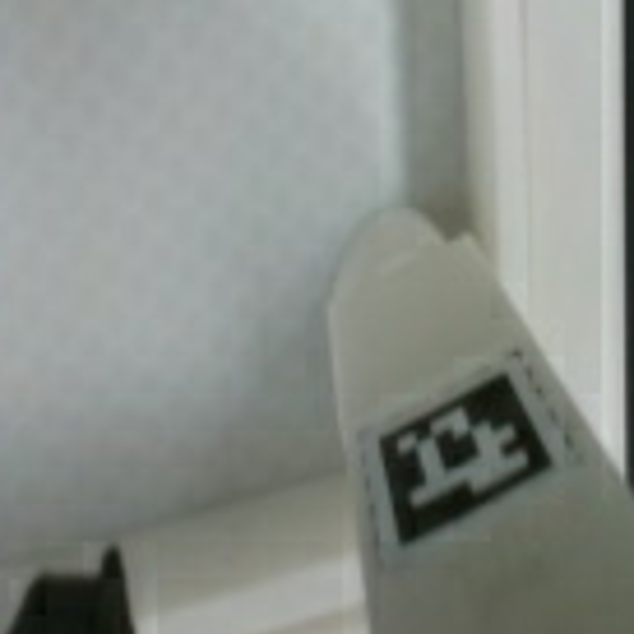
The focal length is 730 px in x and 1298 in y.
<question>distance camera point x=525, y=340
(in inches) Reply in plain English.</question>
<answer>4.5 inches.</answer>
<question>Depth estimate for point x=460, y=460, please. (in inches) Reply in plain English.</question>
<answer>Estimated at 3.9 inches.</answer>
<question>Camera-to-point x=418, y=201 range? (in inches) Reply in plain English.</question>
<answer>That's 6.8 inches.</answer>
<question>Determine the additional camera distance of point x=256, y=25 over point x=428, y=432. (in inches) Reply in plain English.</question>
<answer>2.2 inches more distance.</answer>
